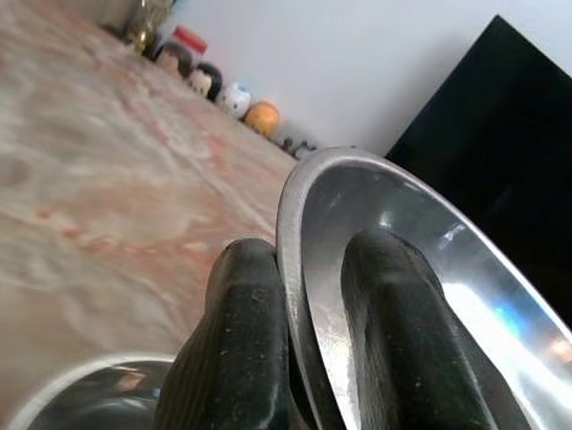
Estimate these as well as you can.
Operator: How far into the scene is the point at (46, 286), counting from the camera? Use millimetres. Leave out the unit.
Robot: 286
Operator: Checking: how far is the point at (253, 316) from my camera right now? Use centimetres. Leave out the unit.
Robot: 6.7
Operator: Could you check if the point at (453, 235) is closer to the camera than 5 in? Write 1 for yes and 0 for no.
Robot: 0
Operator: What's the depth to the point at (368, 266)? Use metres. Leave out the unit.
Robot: 0.086
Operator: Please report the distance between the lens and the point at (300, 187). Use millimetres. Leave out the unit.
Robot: 120
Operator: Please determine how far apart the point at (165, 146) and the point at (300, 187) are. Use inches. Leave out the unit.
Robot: 19.0
